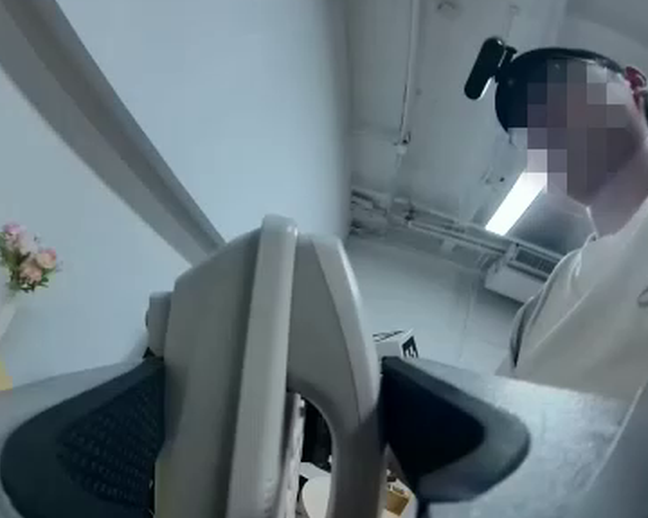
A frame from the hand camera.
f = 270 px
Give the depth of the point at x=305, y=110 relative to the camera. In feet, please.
5
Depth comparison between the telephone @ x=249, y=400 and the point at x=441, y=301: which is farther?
point at x=441, y=301
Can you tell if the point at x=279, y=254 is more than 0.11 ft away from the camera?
yes
